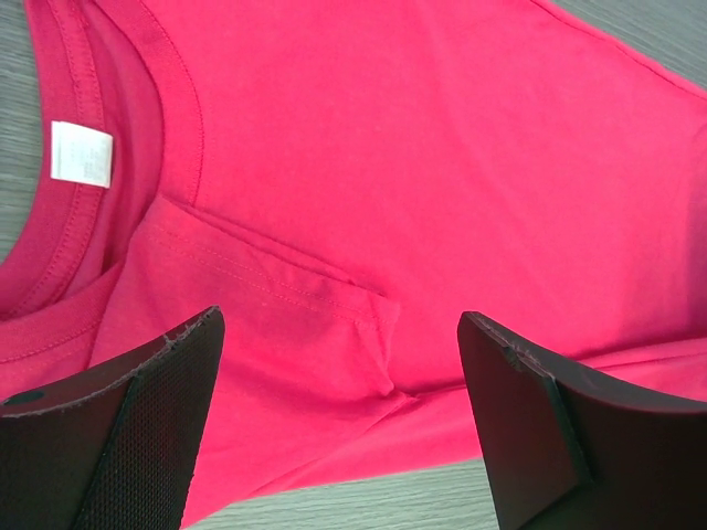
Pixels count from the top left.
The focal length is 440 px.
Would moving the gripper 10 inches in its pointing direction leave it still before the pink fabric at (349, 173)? no
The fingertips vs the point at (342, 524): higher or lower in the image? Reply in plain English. The fingertips are higher in the image.
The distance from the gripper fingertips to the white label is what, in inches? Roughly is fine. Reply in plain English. The gap from the gripper tips to the white label is around 6 inches.
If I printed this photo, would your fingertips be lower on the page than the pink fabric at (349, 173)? Yes.
